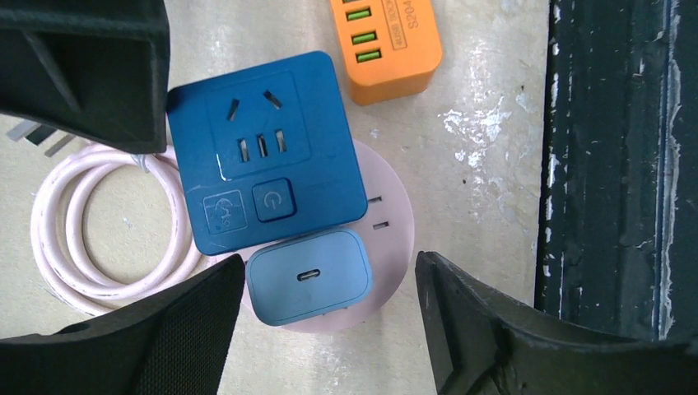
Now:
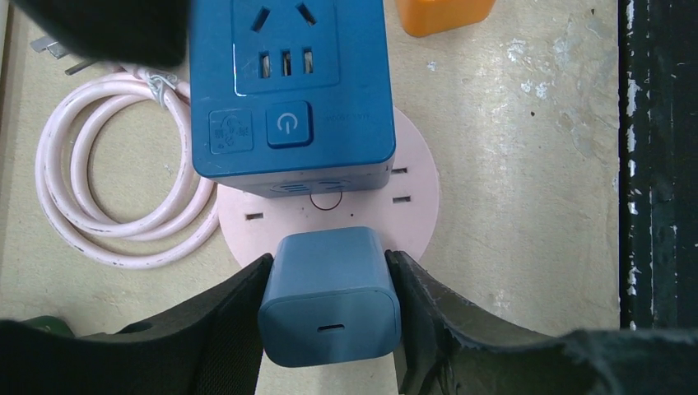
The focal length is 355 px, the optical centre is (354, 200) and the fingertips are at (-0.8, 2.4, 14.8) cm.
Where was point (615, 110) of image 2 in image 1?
[537, 180]
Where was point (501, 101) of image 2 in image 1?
[436, 169]
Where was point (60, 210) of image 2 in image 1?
[66, 282]
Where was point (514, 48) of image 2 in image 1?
[451, 118]
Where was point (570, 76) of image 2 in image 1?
[499, 148]
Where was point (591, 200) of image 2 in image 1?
[512, 262]
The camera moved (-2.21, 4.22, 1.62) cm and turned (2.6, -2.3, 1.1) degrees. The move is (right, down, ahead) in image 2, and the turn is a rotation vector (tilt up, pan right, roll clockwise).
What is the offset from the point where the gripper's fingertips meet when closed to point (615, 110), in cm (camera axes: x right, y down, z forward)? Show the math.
In image 1: (537, 180)
Lens distortion: small
Without the rotation = (537, 180) rotated by (-2.6, 2.3, -1.1) degrees = (555, 192)
Shift in y = 192 - 110 = 82 px
Pixels from centre = 192 - 200 = -8 px
Depth = (focal length * move down - pixels from centre * move ahead) / shift = (355 * 4.22 - (-8) * 1.62) / 82 = (1498.1 - (-12.96)) / 82 = 1511.06 / 82 = 18.4 cm
Right of the camera: about 13.7 cm
Down from the camera: about -4.7 cm
Offset = (right, down, depth) - fingertips = (13.7, -4.7, 18.4) - (-0.8, 2.4, 14.8) = (14.5, -7.1, 3.6) cm
Is that point where the fingertips would close? no
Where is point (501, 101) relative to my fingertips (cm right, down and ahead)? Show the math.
In image 1: (436, 169)
Lens distortion: small
Without the rotation = (436, 169) rotated by (-2.6, 2.3, -1.1) degrees = (450, 183)
Shift in y = 183 - 101 = 82 px
Pixels from centre = 183 - 200 = -17 px
Depth = (focal length * move down - pixels from centre * move ahead) / shift = (355 * 4.22 - (-17) * 1.62) / 82 = (1498.1 - (-27.54)) / 82 = 1525.64 / 82 = 18.6 cm
Right of the camera = (x - centre x) * depth / focal length = (501 - 354) * 18.6 / 355 = 7.7 cm
Down from the camera = (y - centre y) * depth / focal length = (101 - 200) * 18.6 / 355 = -5.2 cm
Offset = (right, down, depth) - fingertips = (7.7, -5.2, 18.6) - (-0.8, 2.4, 14.8) = (8.5, -7.6, 3.8) cm
Is that point where the fingertips would close? no
